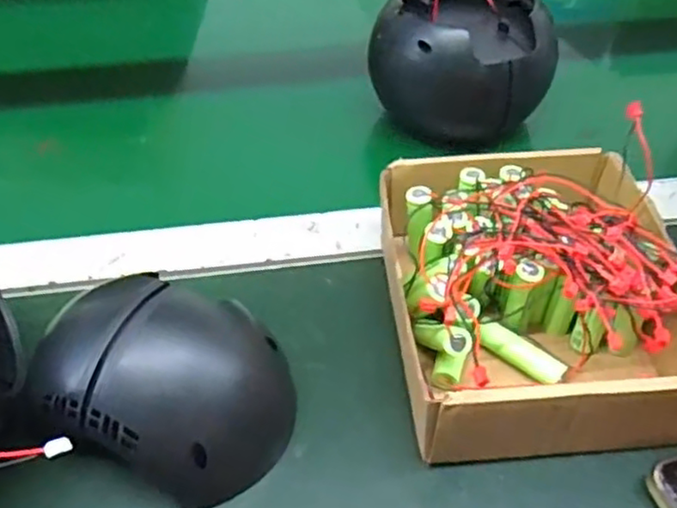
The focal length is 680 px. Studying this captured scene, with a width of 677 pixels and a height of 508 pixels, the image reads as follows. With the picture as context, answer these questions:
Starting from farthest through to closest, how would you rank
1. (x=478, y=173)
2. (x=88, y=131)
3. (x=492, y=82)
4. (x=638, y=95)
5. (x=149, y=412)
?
(x=638, y=95) > (x=88, y=131) > (x=492, y=82) > (x=478, y=173) > (x=149, y=412)

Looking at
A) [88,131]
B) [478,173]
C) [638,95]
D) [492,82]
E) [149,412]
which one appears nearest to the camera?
[149,412]

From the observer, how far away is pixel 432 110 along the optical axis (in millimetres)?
487

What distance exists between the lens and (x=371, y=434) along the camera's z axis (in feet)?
1.09

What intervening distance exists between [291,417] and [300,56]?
549 millimetres

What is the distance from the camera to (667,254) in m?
0.33

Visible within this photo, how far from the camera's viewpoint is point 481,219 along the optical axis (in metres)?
0.36

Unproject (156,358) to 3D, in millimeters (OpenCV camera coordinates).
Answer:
(-79, 46, 295)

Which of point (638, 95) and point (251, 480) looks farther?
point (638, 95)

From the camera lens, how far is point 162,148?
78.8 centimetres

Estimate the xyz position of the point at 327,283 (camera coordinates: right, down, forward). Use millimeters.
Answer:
(-6, 17, 404)

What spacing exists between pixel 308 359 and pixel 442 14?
0.27 m

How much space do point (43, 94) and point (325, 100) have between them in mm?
312

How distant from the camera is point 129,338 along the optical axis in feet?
0.97

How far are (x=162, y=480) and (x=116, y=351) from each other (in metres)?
0.06

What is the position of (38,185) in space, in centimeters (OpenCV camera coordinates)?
(-32.4, -7.4, 73.2)

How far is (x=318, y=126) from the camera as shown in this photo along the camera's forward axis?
827mm

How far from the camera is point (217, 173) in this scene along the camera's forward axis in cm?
82.5

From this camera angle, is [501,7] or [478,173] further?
[501,7]

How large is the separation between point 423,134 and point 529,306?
190 millimetres

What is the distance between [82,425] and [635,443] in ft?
0.81

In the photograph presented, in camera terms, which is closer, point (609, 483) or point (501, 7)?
point (609, 483)

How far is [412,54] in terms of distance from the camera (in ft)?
1.53
